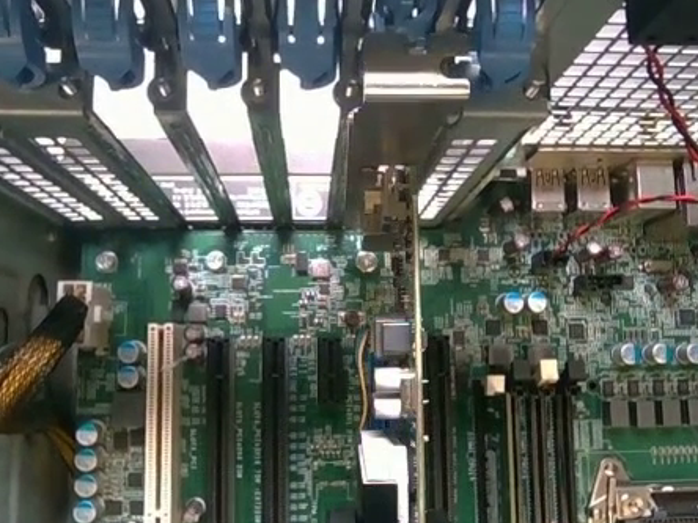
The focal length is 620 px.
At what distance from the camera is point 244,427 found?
230 mm

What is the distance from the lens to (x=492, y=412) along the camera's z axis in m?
0.24

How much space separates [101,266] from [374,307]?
0.352 feet

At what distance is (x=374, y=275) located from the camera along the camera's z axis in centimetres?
24.5

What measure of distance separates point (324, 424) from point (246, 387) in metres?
0.03

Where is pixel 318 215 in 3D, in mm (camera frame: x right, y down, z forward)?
(-11, -17, 231)

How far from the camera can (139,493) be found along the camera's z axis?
0.730ft

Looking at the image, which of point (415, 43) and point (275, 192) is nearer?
point (415, 43)

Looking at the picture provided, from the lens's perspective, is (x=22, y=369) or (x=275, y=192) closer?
(x=22, y=369)

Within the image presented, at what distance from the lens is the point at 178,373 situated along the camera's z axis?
0.742 ft

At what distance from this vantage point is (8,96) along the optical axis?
133 mm

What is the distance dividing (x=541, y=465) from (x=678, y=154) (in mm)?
125

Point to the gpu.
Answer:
[414,368]

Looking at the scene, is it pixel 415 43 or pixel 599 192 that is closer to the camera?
pixel 415 43

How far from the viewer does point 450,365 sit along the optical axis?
9.30 inches

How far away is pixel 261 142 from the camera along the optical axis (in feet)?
0.51

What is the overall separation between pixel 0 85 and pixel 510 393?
191mm

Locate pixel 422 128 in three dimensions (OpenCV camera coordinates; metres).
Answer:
(0.018, -0.032, 0.151)
